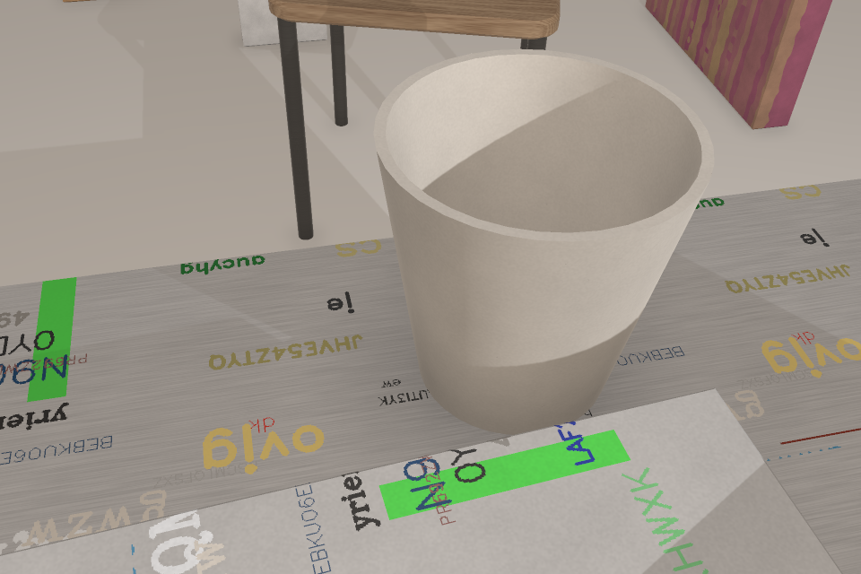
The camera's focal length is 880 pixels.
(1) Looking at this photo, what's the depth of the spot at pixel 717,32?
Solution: It's about 200.8cm away.
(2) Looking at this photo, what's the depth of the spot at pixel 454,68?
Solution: It's about 24.7cm away.
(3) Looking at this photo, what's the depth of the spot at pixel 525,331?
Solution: It's about 21.8cm away.
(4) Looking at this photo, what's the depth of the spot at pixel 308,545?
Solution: It's about 15.5cm away.
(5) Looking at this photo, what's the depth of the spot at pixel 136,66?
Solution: It's about 204.7cm away.
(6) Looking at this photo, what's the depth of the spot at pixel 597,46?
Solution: It's about 218.2cm away.
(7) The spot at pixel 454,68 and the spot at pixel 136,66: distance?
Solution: ~198.0cm
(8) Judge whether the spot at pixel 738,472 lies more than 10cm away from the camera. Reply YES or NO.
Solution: YES
